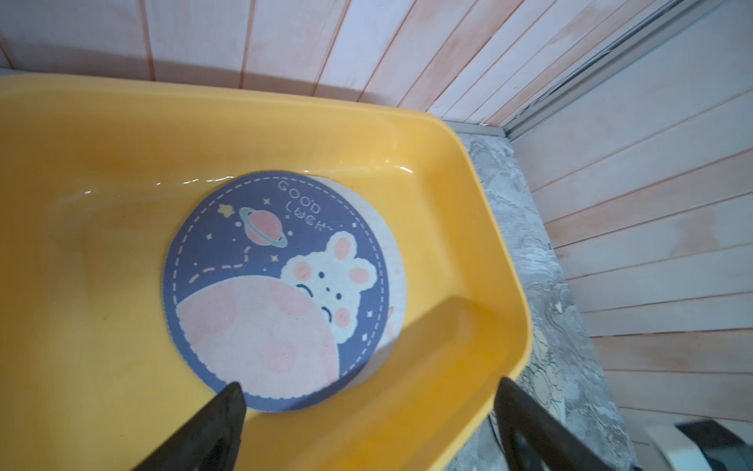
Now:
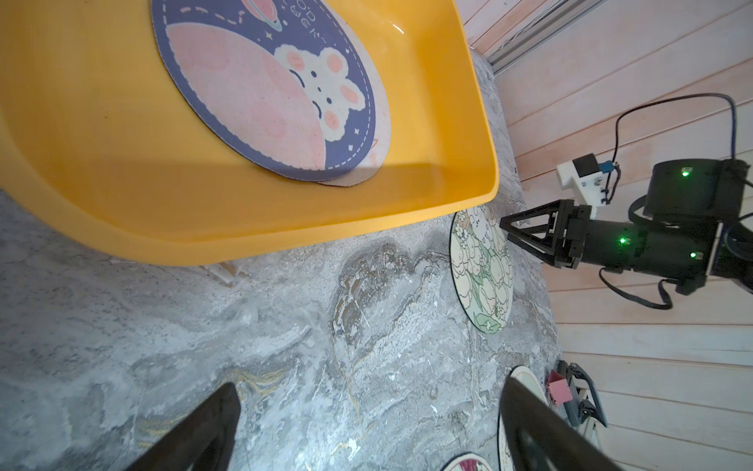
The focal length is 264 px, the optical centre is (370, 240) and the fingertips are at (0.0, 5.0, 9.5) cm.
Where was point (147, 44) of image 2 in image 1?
[160, 332]
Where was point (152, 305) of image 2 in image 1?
out of view
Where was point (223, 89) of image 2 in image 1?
[232, 346]
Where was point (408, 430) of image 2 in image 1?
out of view
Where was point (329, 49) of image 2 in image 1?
[336, 235]
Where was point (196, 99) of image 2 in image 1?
[206, 371]
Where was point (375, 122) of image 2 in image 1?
[388, 290]
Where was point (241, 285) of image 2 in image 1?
out of view
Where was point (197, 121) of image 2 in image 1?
[210, 394]
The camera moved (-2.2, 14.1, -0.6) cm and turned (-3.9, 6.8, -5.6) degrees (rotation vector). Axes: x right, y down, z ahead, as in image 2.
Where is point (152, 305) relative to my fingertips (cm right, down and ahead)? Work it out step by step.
Match in image 1: out of view, so can't triangulate
Depth by eye: about 14.1 cm
Right of the camera: about -11.7 cm
Down from the camera: about 3.2 cm
Offset = (right, down, depth) - fingertips = (-11.7, 3.2, 14.1) - (0.0, 5.0, 9.5) = (-11.7, -1.8, 4.6) cm
If I closed now, would that point be between the fingertips? no
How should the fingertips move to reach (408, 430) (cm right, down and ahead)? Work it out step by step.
Match in image 1: out of view, so can't triangulate
Depth by eye: about 23.9 cm
Right of the camera: about 3.5 cm
Down from the camera: about 16.1 cm
Offset = (right, down, depth) - fingertips = (3.5, 16.1, 23.9) - (0.0, 5.0, 9.5) = (3.5, 11.1, 14.4) cm
If I closed now, would that point be between the fingertips? no
